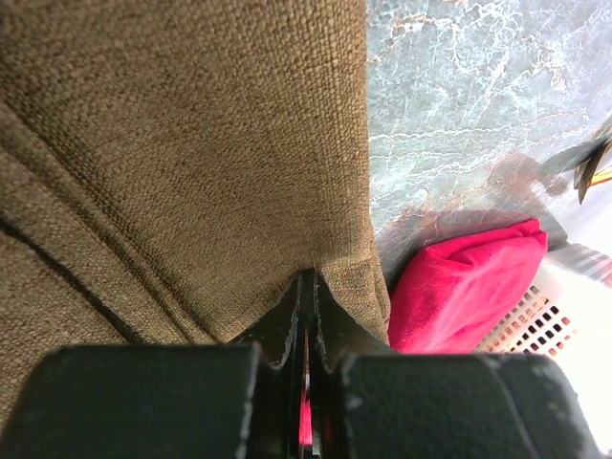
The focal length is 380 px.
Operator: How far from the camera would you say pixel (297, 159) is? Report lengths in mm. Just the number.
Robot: 98
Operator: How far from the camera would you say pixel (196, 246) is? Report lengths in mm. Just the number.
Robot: 103
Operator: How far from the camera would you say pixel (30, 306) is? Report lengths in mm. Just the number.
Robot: 83
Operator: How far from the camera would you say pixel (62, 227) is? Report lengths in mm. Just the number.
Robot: 76
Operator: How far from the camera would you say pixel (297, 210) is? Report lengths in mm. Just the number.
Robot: 112
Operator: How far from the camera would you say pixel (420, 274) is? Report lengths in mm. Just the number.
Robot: 206
